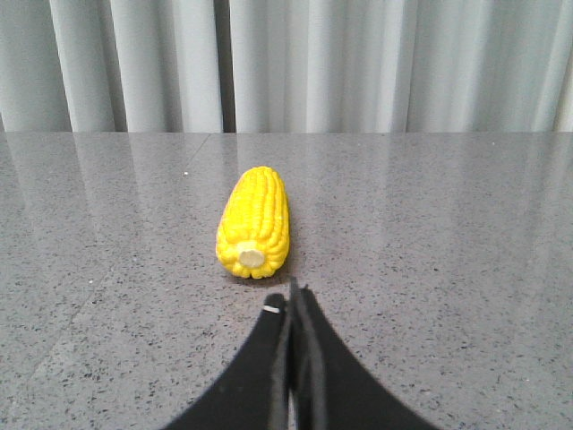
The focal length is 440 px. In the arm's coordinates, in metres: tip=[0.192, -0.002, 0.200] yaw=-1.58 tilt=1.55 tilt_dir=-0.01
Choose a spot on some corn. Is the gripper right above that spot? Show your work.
Corn: pixel (255, 221)
Where the gripper would land: below the image
Error right in the image ≈ -0.025 m
Error up in the image ≈ 0.174 m
Image right, in the arm's axes = (cos(yaw), sin(yaw)) = (cos(-1.58), sin(-1.58)) = (-0.009, -1.000)
Image up, in the arm's axes = (-sin(yaw), cos(yaw)) = (1.000, -0.009)
Move = error right · image right + error up · image up = -0.025 · (-0.009, -1.000) + 0.174 · (1.000, -0.009) = (0.174, 0.023) m
Goal = tip + move = (0.192, -0.002) + (0.174, 0.023) = (0.366, 0.021) m
Distance to move = √(0.174² + 0.023²) = 0.176 m
Lined up (within 0.02 m)? 0.176 ≥ 0.02, so no
